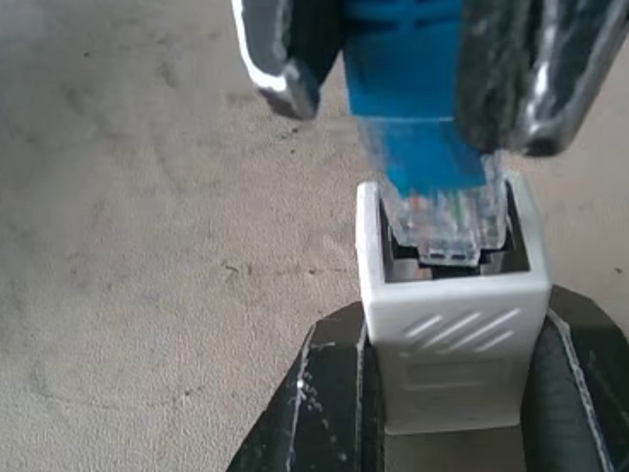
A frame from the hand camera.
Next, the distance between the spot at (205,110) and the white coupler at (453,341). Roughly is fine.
The direct distance between the spot at (205,110) and the white coupler at (453,341) works out to 8 centimetres.

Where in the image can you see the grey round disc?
No grey round disc in view, so I can't say.

